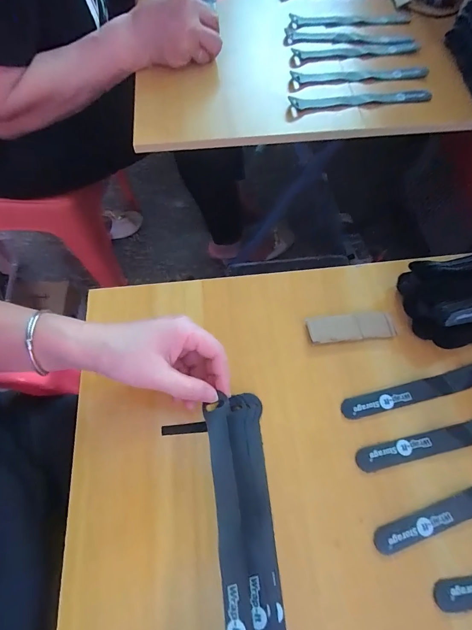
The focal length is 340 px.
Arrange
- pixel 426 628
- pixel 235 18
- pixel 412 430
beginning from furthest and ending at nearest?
pixel 235 18
pixel 412 430
pixel 426 628

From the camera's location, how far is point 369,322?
35.2 cm

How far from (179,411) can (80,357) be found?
100 millimetres

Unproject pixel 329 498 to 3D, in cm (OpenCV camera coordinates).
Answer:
(7.8, 15.2, 28.0)

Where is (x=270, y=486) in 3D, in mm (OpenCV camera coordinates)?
(30, 146, 285)

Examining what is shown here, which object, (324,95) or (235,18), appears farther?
(235,18)

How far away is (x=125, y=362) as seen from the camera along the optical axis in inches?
10.21

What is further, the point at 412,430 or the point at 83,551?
the point at 412,430

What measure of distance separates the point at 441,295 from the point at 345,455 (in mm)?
181

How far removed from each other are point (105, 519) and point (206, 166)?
35.66 inches

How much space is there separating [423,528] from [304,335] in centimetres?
18.9

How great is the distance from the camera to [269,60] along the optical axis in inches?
21.37

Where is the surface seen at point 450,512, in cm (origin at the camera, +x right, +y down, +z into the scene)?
(17.8, 16.4, 27.9)

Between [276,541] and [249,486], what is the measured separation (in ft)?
0.14

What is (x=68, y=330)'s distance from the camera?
26.3 centimetres

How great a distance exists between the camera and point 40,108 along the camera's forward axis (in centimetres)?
45.3

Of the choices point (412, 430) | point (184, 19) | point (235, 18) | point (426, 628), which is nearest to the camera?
point (426, 628)

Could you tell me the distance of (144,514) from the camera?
10.99 inches

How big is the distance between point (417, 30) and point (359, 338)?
660 millimetres

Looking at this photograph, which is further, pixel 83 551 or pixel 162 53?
pixel 162 53

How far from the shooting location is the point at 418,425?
1.018 ft

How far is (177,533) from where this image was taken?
0.28 m

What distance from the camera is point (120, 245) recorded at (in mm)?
1014
